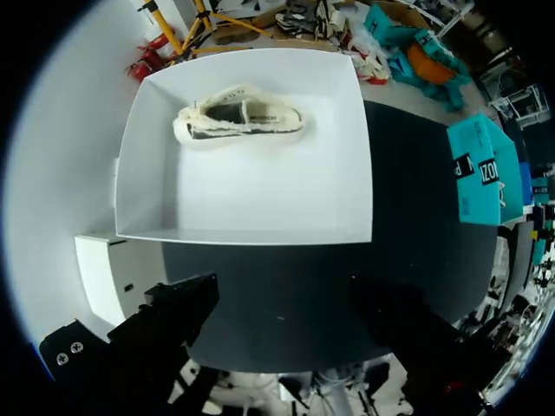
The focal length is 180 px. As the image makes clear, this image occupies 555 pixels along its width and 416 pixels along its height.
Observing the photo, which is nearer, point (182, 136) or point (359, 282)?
point (359, 282)

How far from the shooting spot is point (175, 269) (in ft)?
1.129

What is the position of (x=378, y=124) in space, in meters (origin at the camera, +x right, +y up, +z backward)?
(0.219, 0.203, -0.344)

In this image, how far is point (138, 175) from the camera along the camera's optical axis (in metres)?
0.247

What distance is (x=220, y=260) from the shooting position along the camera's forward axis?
0.345 meters

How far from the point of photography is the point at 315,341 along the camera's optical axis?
0.350 metres

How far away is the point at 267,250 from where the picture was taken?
0.345 m

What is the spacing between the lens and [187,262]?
0.344 m

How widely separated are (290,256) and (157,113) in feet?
1.288

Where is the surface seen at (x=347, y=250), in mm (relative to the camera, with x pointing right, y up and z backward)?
(129, -76, -347)

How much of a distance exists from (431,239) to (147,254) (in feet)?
2.439

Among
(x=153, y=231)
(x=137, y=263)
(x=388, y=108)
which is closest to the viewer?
(x=153, y=231)

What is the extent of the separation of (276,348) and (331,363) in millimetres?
164

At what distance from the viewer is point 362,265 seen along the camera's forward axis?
1.141 feet

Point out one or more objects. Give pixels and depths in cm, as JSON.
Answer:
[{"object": "box", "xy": [260, 204], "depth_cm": 34.3}]

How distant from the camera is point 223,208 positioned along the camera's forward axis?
13.48 inches

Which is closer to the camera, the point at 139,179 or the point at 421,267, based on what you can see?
the point at 139,179

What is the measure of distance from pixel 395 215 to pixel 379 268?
0.121m
